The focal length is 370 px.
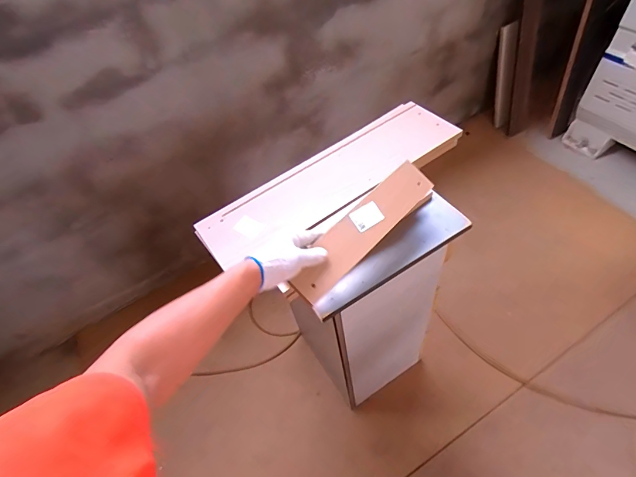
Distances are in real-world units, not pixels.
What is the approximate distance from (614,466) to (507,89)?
1.744m

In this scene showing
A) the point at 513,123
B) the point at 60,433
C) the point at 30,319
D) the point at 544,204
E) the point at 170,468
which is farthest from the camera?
the point at 513,123

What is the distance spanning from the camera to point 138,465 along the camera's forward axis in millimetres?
289

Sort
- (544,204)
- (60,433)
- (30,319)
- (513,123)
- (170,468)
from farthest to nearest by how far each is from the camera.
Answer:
(513,123), (544,204), (30,319), (170,468), (60,433)

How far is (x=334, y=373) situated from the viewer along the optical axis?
1.474 meters

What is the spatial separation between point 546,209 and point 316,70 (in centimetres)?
128.5

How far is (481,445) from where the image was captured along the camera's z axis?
128.0cm

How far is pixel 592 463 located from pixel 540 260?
0.802 meters

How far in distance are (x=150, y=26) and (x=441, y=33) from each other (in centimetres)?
121.4

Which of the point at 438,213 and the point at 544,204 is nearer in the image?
the point at 438,213

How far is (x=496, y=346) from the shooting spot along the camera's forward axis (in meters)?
1.600

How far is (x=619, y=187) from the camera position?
6.492 ft

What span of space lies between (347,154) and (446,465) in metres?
1.140

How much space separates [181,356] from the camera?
463mm

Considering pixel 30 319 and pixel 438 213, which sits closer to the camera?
pixel 438 213

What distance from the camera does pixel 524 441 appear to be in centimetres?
128.3

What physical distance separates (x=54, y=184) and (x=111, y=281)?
51.3 cm

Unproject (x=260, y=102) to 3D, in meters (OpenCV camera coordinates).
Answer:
(-0.215, -0.511, 1.398)

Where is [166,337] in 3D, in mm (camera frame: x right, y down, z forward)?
(-182, 120, 448)

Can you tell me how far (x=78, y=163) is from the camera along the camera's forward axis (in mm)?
1192

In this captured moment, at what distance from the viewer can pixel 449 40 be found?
1.729m

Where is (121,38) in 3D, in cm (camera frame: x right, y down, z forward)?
(-52.6, -53.3, 99.6)

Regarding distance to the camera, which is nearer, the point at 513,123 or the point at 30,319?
the point at 30,319
